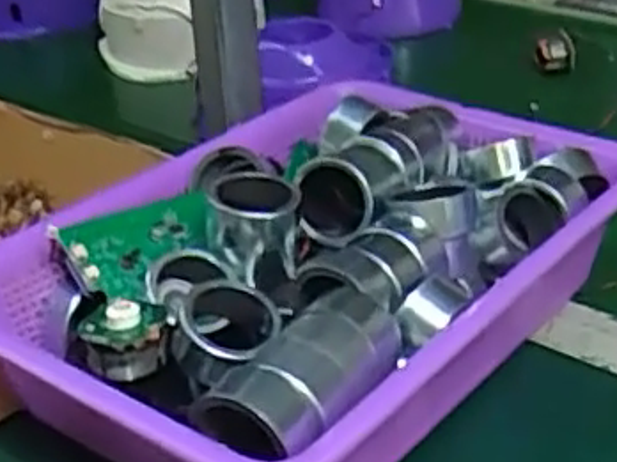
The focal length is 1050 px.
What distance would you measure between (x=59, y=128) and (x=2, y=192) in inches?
2.39

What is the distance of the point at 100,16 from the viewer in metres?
0.808

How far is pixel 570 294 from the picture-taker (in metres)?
0.496

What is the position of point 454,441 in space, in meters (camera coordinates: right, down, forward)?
(0.061, 0.087, 0.430)

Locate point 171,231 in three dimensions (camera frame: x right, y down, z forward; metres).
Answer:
(-0.057, 0.000, 0.457)

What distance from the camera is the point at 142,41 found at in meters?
0.776

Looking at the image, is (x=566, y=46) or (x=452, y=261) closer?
(x=452, y=261)

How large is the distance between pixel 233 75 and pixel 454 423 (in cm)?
21.7

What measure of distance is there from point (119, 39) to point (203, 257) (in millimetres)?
406

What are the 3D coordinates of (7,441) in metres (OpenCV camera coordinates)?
(-0.121, 0.086, 0.446)

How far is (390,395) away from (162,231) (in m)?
0.146

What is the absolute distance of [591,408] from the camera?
0.441m

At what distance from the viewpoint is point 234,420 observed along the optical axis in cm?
34.5

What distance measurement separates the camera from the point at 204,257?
1.431 feet

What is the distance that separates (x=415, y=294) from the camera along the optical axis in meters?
0.400

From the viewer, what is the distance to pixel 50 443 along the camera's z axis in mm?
439

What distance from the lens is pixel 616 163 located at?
0.486 metres

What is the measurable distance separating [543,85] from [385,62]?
151 millimetres

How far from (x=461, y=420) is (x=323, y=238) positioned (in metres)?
0.098
